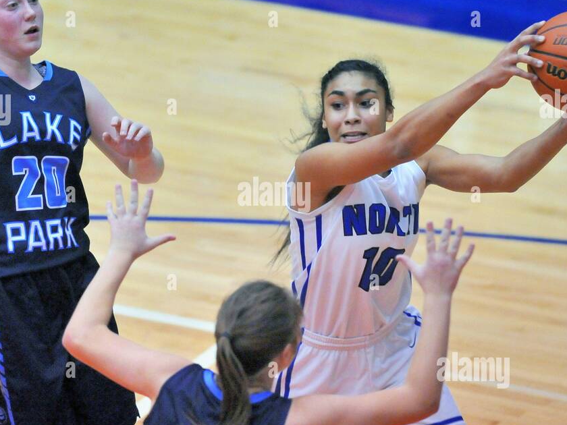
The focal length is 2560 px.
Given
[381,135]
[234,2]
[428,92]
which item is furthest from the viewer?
[234,2]

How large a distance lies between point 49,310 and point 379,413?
77.5 inches

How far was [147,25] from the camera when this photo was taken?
1858 centimetres

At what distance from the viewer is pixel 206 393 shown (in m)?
5.61

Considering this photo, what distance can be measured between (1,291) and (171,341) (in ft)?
12.3

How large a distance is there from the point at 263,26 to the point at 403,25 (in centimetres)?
103

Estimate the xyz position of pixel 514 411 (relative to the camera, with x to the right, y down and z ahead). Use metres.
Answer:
(0.91, 0.78, 10.05)

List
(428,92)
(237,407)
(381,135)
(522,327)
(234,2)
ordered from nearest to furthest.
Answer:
1. (237,407)
2. (381,135)
3. (522,327)
4. (428,92)
5. (234,2)

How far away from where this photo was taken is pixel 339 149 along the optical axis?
7.04 metres

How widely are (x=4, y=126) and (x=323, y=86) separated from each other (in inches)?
44.0

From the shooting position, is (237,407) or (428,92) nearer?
(237,407)

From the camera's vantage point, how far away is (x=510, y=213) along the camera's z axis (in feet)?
44.9

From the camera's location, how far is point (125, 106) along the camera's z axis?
617 inches

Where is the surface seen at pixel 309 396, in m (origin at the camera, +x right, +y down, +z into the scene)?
(0.06, 0.40, 5.61)

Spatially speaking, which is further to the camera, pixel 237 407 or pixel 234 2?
pixel 234 2

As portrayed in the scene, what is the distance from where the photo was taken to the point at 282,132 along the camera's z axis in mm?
15401

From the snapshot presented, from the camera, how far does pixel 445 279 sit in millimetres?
5481

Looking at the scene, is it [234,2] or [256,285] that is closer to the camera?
[256,285]

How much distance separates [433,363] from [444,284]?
18 centimetres

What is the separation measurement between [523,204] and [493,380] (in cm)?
349

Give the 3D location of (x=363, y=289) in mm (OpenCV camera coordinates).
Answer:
(236, 228, 7551)

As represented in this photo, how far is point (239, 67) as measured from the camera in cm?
1733

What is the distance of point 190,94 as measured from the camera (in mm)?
16299
